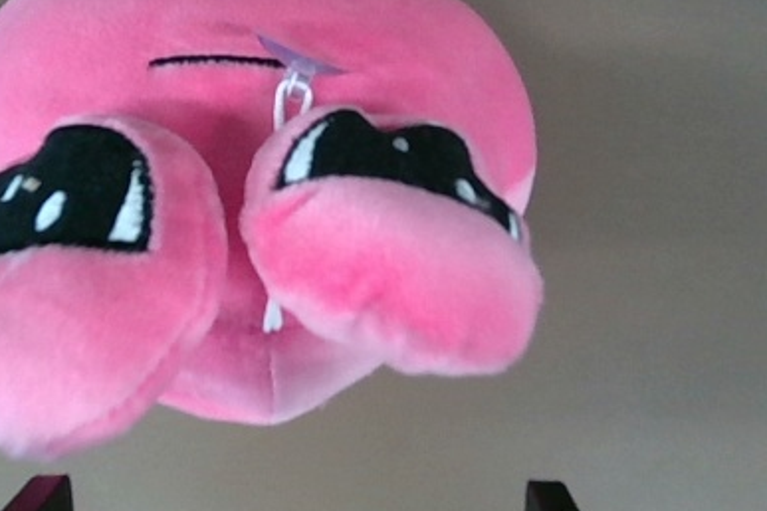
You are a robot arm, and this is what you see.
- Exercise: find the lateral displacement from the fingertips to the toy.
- Left 1.6 cm.
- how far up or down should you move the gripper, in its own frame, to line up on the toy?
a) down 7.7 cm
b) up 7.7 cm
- b
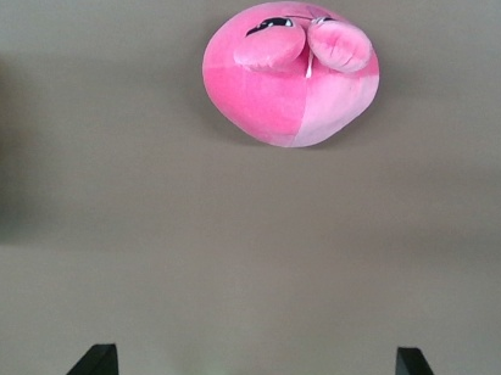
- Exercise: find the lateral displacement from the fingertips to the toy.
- Right 1.1 cm.
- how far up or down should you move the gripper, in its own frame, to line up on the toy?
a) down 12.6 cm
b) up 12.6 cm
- b
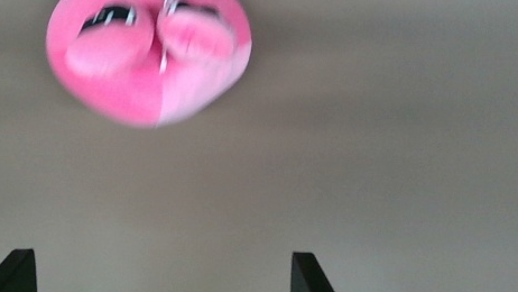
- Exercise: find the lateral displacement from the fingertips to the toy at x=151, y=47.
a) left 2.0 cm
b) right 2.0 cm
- a
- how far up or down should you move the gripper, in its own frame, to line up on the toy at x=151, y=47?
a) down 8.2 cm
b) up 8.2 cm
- b
